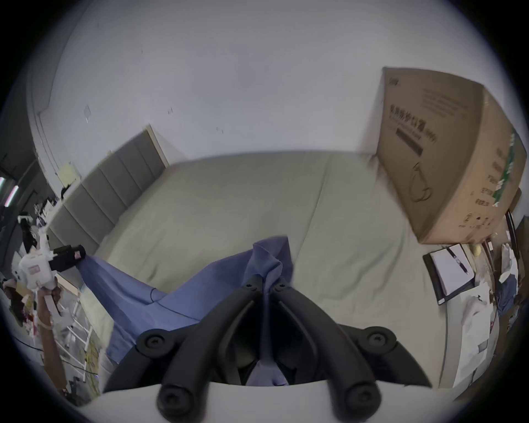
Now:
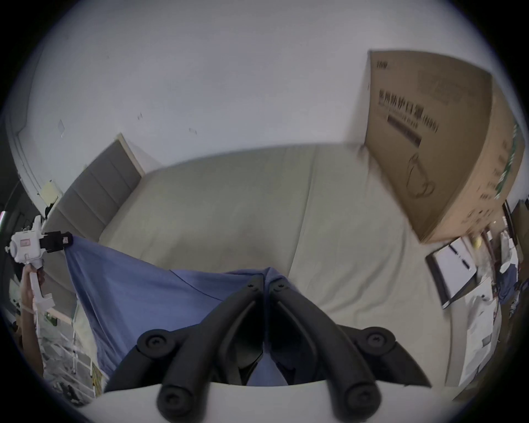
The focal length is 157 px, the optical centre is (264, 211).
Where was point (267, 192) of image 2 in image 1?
[283, 189]
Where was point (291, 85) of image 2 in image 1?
[311, 96]
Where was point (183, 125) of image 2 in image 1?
[211, 124]
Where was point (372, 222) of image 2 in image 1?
[374, 221]
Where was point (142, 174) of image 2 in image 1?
[166, 165]
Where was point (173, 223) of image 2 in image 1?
[196, 208]
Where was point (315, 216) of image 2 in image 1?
[324, 211]
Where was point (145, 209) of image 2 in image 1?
[169, 196]
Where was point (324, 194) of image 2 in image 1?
[333, 194]
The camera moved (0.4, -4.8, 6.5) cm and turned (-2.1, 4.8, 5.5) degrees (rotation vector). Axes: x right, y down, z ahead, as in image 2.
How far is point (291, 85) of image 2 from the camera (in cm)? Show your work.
Same point in image 1: (311, 96)
Lens distortion: too large to triangulate
Depth ≈ 53.5 cm
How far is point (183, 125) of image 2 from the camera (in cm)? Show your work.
Same point in image 1: (211, 124)
Lens distortion: too large to triangulate
Depth ≈ 70.6 cm
